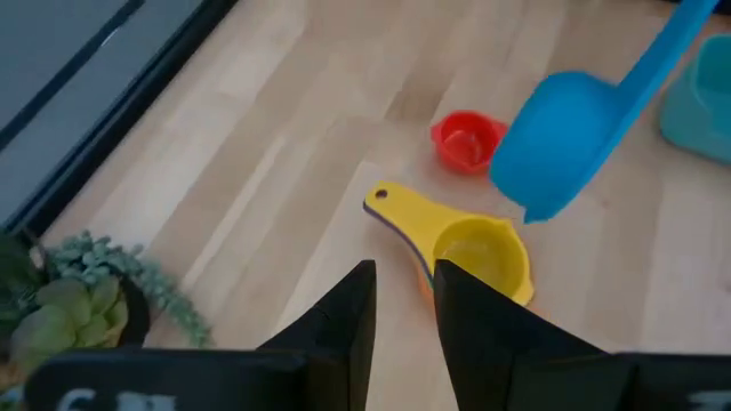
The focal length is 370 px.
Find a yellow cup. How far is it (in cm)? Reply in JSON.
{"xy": [468, 239], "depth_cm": 29.3}
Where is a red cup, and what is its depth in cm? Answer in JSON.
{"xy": [468, 135], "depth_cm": 37.1}
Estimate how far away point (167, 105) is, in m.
0.405
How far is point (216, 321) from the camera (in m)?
0.314
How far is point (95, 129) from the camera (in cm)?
36.8
